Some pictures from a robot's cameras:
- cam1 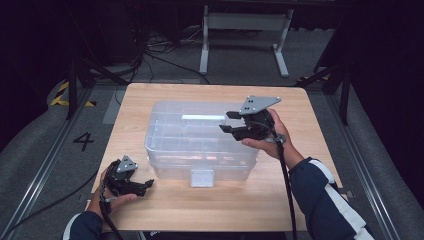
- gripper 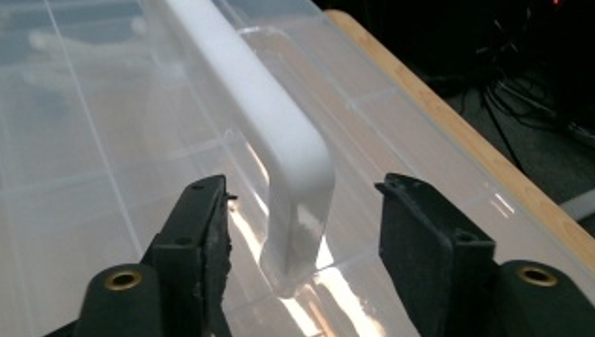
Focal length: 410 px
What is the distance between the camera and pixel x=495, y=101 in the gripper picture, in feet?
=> 5.6
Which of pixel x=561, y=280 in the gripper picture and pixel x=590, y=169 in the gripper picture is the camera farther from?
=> pixel x=590, y=169 in the gripper picture
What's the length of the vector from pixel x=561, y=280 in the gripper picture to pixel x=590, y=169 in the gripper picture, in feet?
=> 5.8
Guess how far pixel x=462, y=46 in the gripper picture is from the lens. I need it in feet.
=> 5.1
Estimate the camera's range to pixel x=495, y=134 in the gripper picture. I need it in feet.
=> 5.1
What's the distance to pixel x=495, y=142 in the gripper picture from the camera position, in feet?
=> 5.1
